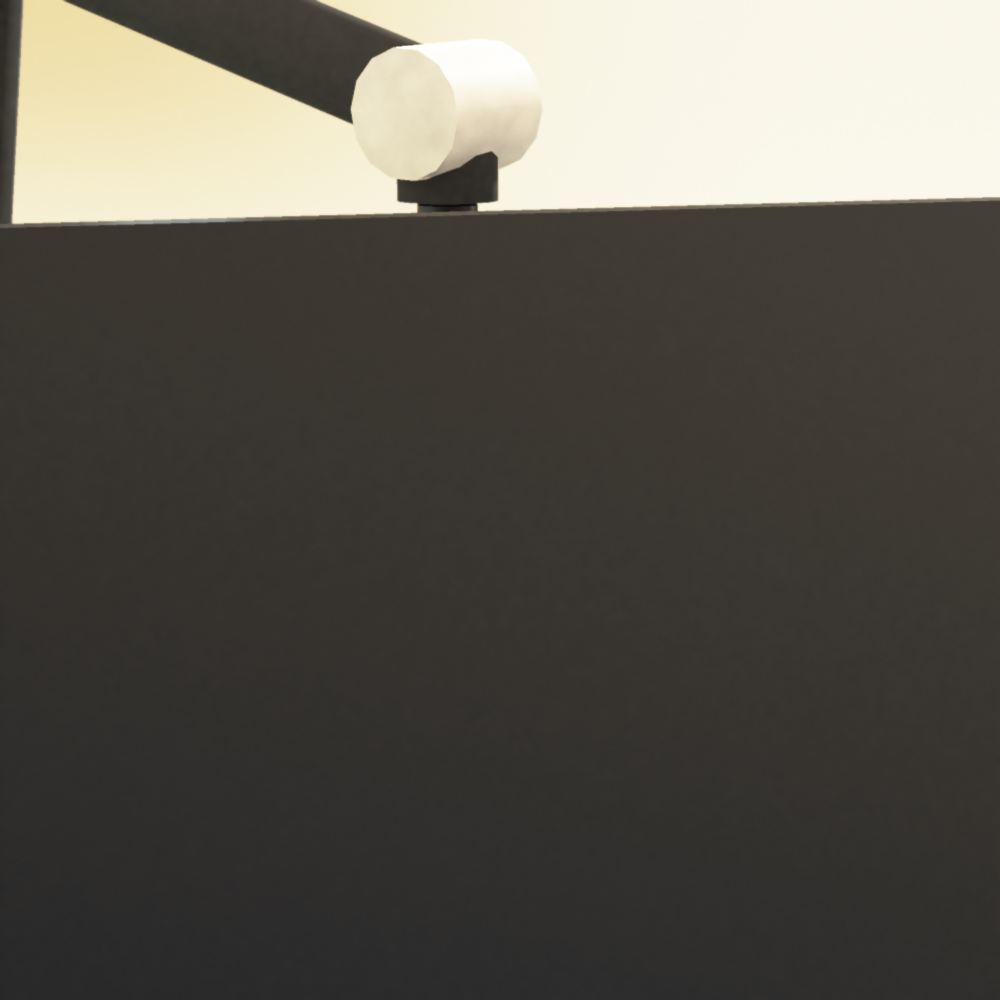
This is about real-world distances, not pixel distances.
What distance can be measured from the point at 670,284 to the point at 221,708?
0.461 metres

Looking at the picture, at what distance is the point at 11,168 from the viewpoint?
3.671 metres

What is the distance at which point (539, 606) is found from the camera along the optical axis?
3296 mm

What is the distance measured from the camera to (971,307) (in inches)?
134.20

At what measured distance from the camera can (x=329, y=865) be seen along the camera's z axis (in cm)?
326.1

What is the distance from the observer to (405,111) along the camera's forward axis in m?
3.347

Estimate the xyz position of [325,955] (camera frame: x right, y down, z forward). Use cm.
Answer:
(-12.9, 33.6, 327.4)

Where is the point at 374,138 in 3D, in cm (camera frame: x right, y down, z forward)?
(-9.5, -27.5, 336.8)

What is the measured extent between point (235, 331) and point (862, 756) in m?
0.639

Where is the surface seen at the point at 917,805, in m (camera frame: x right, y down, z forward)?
(0.327, 0.239, 3.473)

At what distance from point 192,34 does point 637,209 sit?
42.7cm

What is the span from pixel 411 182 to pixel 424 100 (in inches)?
2.76

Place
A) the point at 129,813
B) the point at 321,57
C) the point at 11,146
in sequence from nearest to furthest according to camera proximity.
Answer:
the point at 129,813 < the point at 321,57 < the point at 11,146

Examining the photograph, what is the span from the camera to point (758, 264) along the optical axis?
3.321 m

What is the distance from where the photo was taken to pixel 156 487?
314.6 centimetres

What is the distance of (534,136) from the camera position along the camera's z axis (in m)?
3.411

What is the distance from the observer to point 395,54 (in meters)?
3.346

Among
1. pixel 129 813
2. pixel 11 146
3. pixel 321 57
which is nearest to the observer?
pixel 129 813

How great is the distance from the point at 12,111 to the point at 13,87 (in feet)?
0.066

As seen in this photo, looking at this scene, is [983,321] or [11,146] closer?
[983,321]

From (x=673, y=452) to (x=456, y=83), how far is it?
32.1 cm

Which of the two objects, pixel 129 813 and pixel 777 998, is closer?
pixel 129 813
